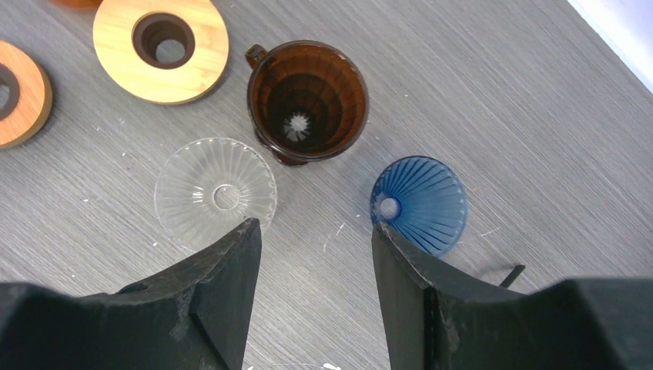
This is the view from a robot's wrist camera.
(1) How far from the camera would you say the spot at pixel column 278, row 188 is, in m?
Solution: ~0.358 metres
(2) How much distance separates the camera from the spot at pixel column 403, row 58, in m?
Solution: ~0.395 metres
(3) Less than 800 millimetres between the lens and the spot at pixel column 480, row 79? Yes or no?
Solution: Yes
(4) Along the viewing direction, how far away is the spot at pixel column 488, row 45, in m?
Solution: ~0.418 metres
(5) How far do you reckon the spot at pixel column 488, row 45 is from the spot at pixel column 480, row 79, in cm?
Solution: ~4.6 centimetres
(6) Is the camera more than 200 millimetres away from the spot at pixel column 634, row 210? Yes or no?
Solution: Yes
